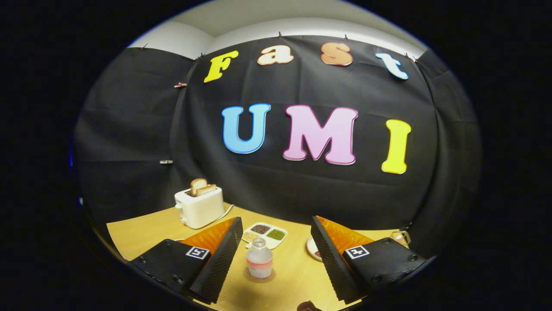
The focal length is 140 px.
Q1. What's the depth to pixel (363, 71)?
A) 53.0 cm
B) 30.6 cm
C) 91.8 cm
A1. A

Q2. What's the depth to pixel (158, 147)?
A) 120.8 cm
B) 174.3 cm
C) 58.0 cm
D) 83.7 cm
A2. D

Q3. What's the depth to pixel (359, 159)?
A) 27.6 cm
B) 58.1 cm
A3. B

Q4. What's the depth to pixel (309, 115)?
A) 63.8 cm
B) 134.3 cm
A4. A

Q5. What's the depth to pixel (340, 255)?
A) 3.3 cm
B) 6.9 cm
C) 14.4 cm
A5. B

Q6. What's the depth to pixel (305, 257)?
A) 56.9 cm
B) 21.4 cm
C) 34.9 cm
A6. C

